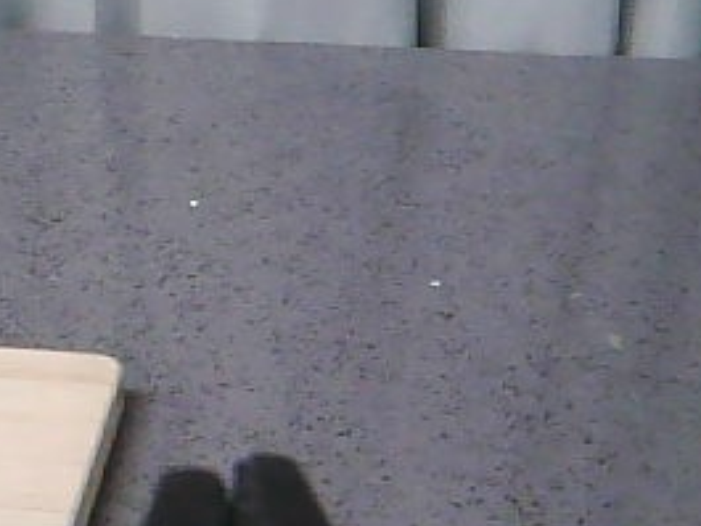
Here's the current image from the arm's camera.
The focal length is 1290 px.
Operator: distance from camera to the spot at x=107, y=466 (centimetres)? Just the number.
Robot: 41.8
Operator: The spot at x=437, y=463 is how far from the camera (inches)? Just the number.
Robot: 16.9
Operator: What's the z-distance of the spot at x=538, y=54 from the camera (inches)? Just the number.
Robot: 28.5
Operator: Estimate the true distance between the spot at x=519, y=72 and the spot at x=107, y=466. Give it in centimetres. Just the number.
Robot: 37.2
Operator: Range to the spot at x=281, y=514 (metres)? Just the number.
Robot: 0.102
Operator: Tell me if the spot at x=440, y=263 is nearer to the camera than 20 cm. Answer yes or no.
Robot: no
